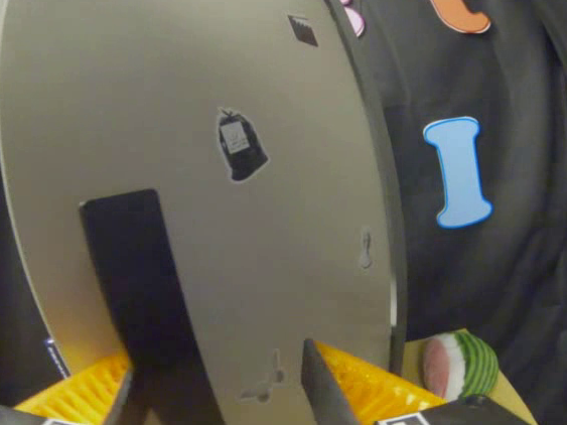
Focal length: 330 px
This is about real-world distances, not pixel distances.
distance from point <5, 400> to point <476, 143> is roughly 143 centimeters
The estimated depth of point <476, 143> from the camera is 67 centimeters.
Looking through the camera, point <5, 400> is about 50 centimeters away.
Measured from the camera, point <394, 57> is 69 centimeters away.
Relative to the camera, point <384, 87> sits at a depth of 71 centimeters.
